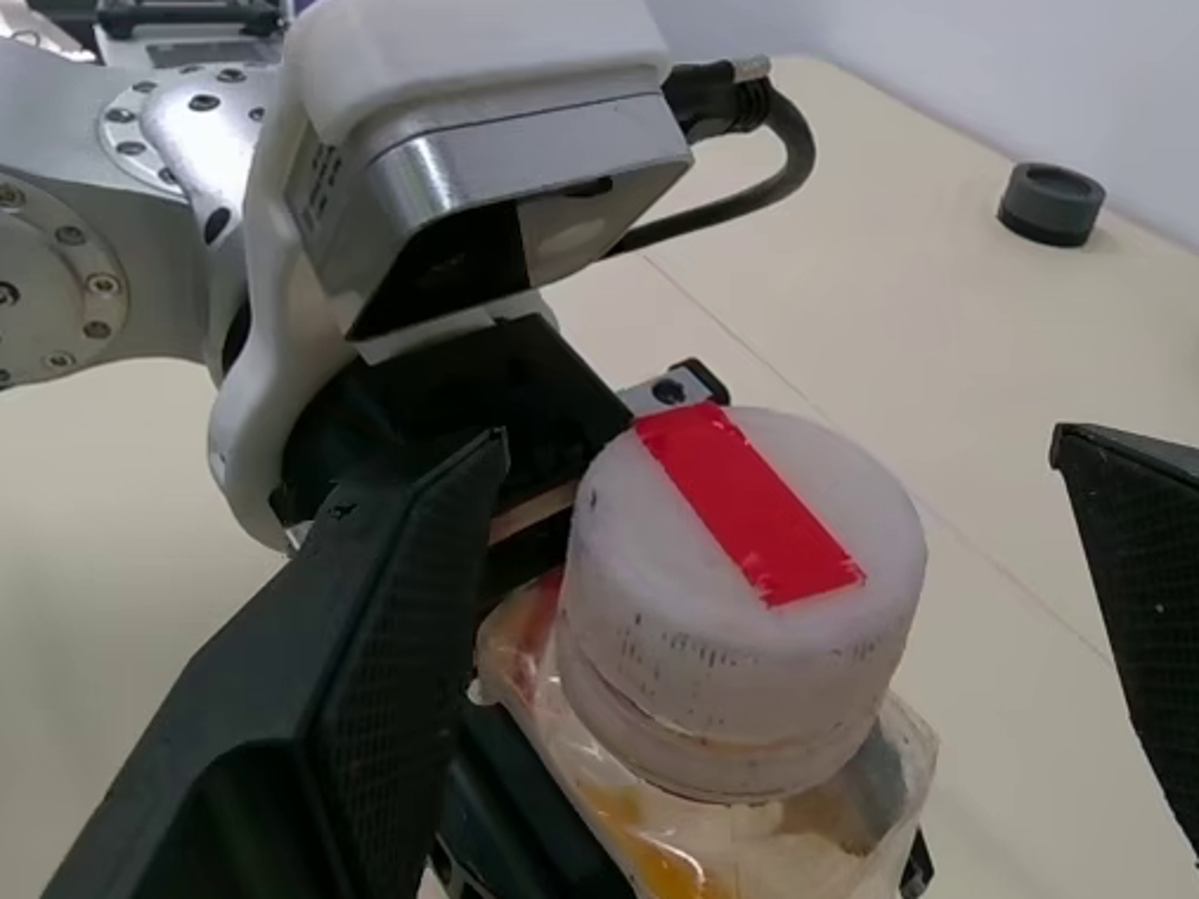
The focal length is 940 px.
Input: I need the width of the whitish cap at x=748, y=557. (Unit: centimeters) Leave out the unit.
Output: 3.8
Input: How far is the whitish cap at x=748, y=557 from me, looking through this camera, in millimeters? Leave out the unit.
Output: 98
